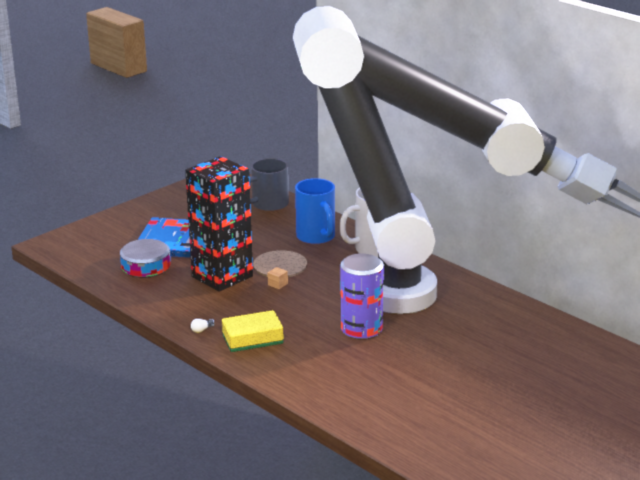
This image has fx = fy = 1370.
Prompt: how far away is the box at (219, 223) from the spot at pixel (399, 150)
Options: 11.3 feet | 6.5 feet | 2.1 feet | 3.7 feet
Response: 2.1 feet

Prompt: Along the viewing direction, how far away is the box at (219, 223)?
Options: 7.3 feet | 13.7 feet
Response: 7.3 feet

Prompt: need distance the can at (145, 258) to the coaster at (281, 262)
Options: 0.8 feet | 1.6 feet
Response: 0.8 feet

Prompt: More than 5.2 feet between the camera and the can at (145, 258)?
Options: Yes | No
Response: Yes

